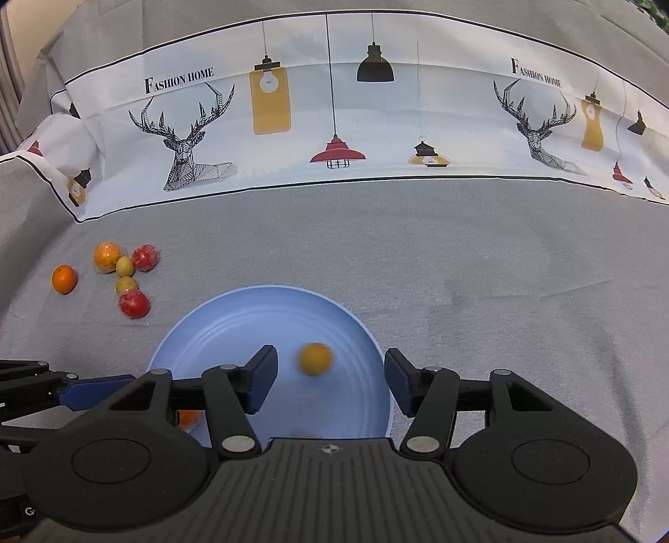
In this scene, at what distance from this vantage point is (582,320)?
0.247 metres

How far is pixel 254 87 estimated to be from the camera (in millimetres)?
420

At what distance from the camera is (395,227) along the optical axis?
0.345 meters

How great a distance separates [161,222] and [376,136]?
34.6 cm

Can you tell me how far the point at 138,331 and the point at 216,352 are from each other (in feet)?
0.333

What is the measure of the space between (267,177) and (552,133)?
1.713 feet

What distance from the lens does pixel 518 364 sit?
0.758 feet

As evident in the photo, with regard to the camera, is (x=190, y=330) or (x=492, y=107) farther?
(x=492, y=107)

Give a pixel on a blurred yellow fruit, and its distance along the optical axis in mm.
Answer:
[316,358], 238 mm

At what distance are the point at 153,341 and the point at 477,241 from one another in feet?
1.187

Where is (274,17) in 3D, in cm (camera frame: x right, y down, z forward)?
(-8.8, -40.6, 34.8)

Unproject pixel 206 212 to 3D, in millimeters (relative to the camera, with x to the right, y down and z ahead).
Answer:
(-166, -90, 385)

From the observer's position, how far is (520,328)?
25.3cm

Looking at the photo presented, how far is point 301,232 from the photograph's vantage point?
0.350 meters

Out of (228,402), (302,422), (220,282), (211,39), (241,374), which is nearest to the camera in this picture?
(228,402)

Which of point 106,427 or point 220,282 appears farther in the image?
point 220,282

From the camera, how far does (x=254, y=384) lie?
0.099 meters

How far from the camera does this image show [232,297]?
271mm
